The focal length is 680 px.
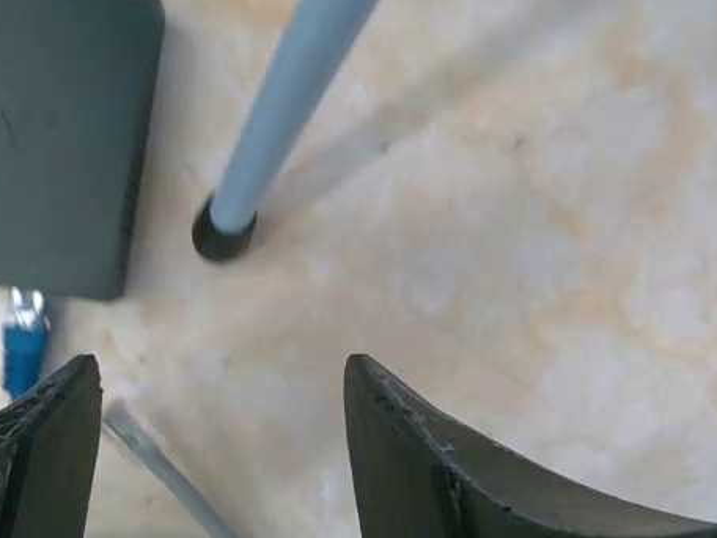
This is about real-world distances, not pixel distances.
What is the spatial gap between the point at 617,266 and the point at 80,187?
0.183 meters

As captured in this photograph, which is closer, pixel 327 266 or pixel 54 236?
pixel 54 236

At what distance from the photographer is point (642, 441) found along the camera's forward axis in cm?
25.2

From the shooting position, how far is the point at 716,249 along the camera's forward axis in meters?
0.259

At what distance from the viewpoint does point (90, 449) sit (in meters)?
0.126

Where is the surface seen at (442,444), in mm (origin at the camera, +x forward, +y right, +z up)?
(97, 11, -24)

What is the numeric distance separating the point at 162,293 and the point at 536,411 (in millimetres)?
135

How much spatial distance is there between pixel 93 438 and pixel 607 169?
198mm

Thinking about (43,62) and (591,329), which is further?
(591,329)

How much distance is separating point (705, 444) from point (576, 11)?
0.156 m

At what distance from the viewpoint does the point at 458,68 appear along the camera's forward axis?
0.246 meters

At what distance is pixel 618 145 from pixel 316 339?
4.92 inches

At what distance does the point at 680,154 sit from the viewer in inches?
10.17

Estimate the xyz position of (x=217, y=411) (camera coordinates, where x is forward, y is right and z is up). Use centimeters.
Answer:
(22.7, -4.8, -4.9)

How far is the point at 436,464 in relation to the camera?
90 millimetres

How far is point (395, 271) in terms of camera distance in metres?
0.240

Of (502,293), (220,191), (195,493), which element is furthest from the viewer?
(502,293)

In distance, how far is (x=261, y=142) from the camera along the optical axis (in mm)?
157

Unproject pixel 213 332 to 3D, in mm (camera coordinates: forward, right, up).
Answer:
(228, -50, -22)

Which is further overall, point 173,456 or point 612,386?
point 612,386

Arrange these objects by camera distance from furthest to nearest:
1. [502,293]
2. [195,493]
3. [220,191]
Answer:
[502,293] > [195,493] > [220,191]

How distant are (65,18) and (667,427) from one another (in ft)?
0.795

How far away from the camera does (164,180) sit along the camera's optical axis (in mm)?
227
